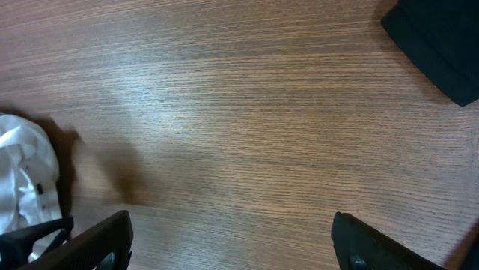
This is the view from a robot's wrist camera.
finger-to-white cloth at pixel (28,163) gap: 0.289m
